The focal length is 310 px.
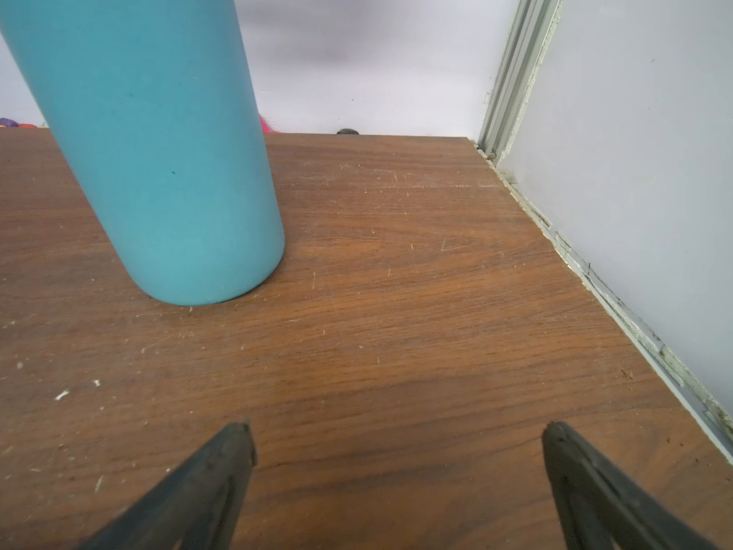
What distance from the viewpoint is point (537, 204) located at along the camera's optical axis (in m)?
0.400

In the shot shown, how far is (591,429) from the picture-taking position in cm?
17.5

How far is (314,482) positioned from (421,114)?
403 mm

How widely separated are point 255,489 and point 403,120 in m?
0.400

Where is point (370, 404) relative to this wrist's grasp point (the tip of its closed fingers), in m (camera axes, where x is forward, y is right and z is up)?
(0.083, -0.006, -0.020)

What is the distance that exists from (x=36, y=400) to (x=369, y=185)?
0.890 feet

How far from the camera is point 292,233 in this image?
0.873ft

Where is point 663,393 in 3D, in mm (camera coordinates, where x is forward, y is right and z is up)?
(192, 200, -75)

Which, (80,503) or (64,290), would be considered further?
(64,290)

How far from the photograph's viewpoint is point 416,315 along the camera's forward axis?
220 mm

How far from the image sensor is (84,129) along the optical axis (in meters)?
0.132

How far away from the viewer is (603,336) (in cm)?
21.8

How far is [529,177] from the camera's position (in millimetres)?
407

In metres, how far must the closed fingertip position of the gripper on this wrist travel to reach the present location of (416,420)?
0.085

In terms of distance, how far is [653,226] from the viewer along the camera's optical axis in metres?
0.267

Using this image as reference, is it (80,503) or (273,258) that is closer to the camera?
(80,503)

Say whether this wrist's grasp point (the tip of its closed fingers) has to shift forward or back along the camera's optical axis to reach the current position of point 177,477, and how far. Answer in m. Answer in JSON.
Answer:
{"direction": "back", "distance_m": 0.023}

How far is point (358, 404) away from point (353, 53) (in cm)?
34.9

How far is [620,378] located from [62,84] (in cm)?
32.3

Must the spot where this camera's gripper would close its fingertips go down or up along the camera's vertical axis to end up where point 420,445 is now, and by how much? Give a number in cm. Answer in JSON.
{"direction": "down", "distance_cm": 3.7}

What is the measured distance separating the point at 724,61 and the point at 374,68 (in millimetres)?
315

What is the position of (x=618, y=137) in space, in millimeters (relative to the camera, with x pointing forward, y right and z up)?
(290, 258, 131)

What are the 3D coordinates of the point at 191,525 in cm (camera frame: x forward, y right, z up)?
(8.1, -4.2, -5.7)

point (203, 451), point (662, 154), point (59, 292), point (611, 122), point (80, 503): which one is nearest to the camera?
point (203, 451)

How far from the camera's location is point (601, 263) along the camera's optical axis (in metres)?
0.325

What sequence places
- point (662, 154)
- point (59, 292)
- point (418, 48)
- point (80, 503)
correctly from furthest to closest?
point (418, 48)
point (662, 154)
point (59, 292)
point (80, 503)

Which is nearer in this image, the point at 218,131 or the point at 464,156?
the point at 218,131
